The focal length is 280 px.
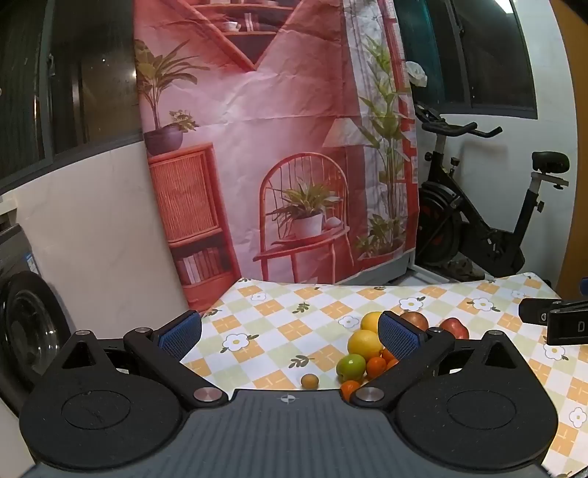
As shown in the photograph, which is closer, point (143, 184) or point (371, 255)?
point (143, 184)

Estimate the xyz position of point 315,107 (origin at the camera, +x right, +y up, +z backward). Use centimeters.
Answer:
(10.5, 54.1, -96.0)

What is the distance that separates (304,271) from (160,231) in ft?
2.110

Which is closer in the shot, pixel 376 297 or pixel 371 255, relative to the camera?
pixel 376 297

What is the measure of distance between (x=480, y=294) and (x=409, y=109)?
3.465ft

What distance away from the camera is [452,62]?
4.198 ft

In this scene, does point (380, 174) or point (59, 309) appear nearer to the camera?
point (59, 309)

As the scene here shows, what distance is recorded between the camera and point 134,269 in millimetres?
1078

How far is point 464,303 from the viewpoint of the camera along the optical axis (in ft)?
1.761

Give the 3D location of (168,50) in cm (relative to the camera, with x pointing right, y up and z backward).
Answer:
(-38.6, 63.9, -65.2)

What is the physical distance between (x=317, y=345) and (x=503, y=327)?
40.2cm

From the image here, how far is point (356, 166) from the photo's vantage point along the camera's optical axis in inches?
44.56

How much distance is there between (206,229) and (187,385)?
34.50 inches

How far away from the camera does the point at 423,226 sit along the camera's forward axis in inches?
58.31

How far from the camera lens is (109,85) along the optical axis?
0.930m

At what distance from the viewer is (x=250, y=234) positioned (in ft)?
3.240

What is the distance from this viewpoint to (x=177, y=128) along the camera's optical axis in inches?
29.72

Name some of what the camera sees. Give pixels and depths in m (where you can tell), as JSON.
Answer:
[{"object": "green apple", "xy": [351, 367], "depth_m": 0.397}, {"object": "lone small brown fruit", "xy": [309, 381], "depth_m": 0.404}, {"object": "washing machine", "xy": [21, 324]}, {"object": "yellow citrus", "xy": [364, 344], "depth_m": 0.427}]
